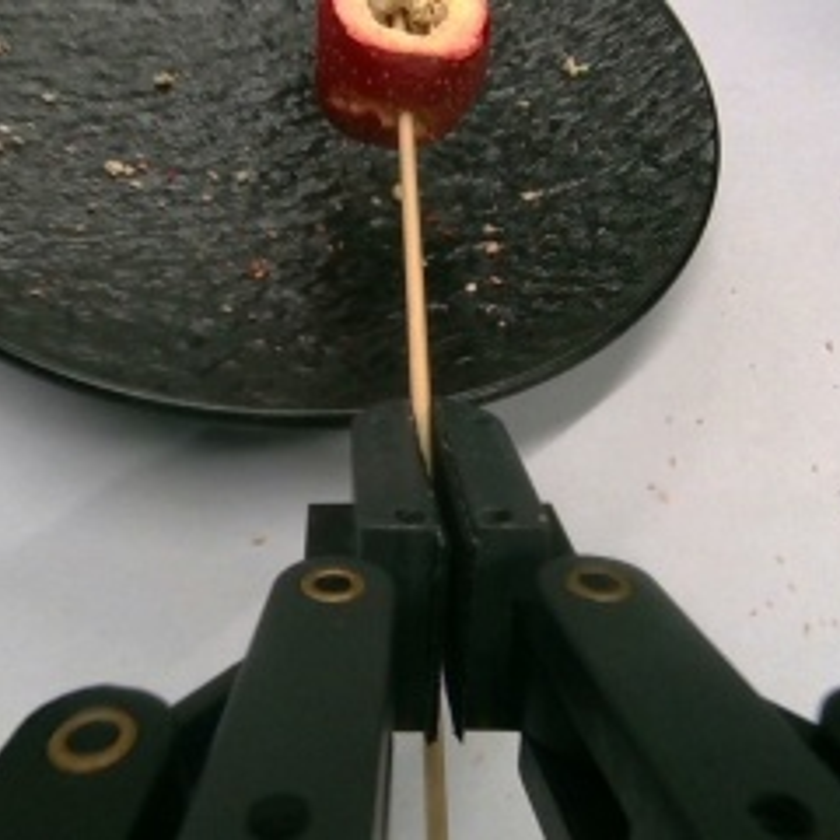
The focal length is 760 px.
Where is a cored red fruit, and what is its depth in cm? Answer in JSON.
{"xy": [400, 47], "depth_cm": 12.9}
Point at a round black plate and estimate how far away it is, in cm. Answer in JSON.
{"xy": [138, 225], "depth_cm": 16.0}
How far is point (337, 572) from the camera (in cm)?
7.4
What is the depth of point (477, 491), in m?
0.082
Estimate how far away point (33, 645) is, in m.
0.129
